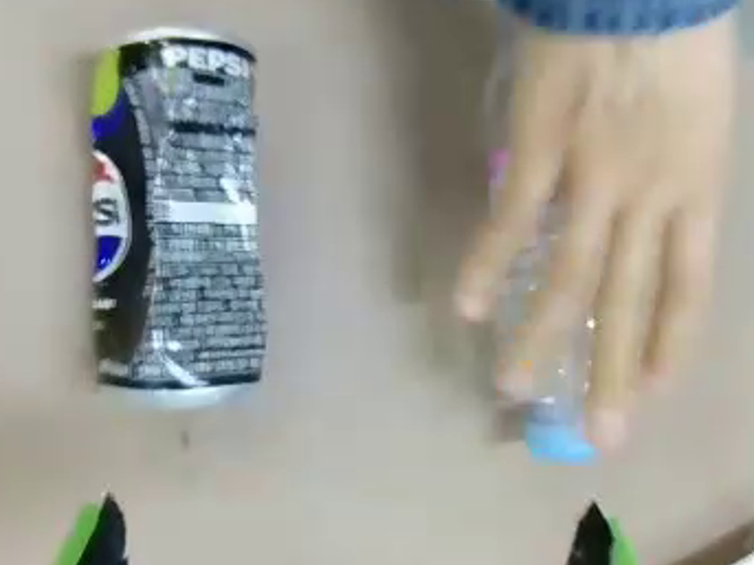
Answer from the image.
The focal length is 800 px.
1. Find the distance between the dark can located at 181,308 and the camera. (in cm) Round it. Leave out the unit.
23
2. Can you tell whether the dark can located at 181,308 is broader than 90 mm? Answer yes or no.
No
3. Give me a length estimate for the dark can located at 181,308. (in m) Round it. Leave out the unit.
0.11
